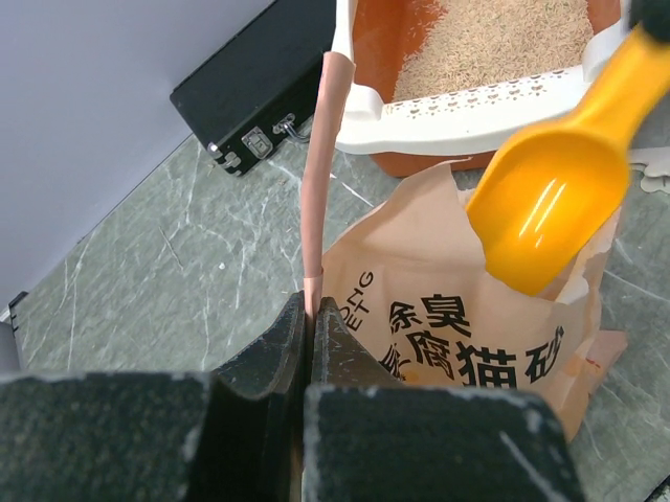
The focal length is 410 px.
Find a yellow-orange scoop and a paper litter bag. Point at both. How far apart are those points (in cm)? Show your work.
Yellow-orange scoop: at (557, 180), depth ≈ 18.5 cm
Paper litter bag: at (408, 281), depth ≈ 16.8 cm
Difference in the image plane ≈ 8.4 cm
Depth difference = 18.5 − 16.8 = 1.7 cm
Total distance = √(difference in the image plane² + depth difference²) = √(8.4² + 1.7²) = 8.6 cm
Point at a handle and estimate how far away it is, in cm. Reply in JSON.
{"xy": [633, 81], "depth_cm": 15.4}
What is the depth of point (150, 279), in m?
0.568
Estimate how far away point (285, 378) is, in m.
0.076
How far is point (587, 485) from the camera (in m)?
0.283
